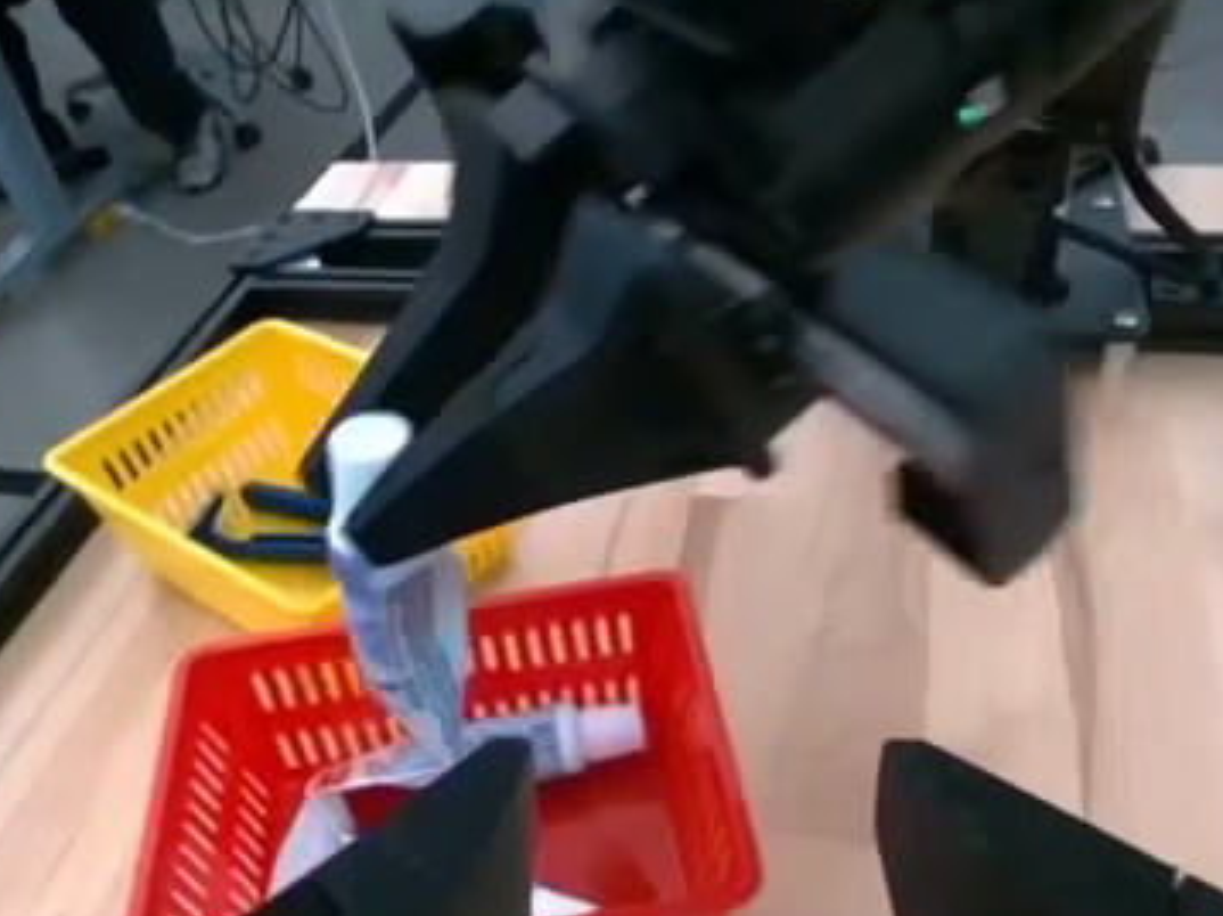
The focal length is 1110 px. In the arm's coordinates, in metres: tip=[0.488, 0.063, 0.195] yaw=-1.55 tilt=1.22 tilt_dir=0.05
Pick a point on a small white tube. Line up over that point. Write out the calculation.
Small white tube: at (408, 647)
Going straight down, the gripper lands: below the picture
Error right in the picture: about -0.060 m
Error up in the picture: about 0.101 m
Picture right, in the arm's axes = (cos(yaw), sin(yaw)) = (cos(-1.55), sin(-1.55)) = (0.021, -1.000)
Picture up, in the arm's axes = (-sin(yaw), cos(yaw)) = (1.000, 0.021)
Move = error right * picture right + error up * picture up = -0.060 * (0.021, -1.000) + 0.101 * (1.000, 0.021) = (0.100, 0.062) m
Target = tip + move = (0.488, 0.063) + (0.100, 0.062) = (0.588, 0.125) m
Length of the move = sqrt(0.100^2 + 0.062^2) = 0.118 m
Lined up already (within 0.02 m)? 0.118 >= 0.02, so no
